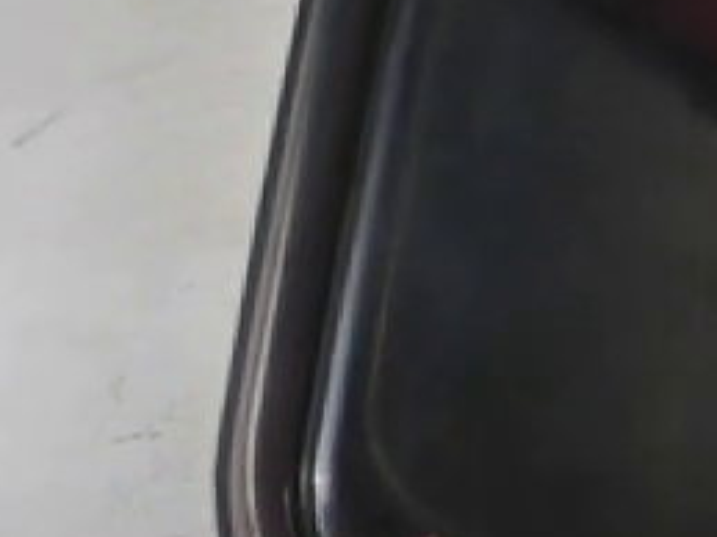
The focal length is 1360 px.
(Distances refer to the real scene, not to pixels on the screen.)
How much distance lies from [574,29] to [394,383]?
0.232 ft

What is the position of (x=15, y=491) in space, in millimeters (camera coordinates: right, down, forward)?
(-61, 40, 243)

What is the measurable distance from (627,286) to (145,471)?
9.3cm

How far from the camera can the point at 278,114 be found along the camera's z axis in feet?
0.783

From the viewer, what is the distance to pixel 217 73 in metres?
0.243

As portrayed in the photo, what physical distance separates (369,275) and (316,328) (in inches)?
0.54

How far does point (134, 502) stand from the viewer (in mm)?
243

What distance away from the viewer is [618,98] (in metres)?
0.244

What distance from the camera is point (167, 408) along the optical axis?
0.798 ft

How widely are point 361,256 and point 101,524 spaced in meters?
0.067

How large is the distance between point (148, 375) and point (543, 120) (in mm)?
84

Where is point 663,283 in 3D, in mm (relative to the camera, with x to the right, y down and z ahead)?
(55, 3, 244)

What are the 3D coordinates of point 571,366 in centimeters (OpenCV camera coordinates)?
(3.8, 1.8, 24.4)

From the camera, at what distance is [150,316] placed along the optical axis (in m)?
0.243

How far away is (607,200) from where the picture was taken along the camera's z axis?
24.4 centimetres

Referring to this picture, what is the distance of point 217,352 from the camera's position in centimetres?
24.3

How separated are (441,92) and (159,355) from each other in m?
0.069

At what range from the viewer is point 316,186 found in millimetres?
235
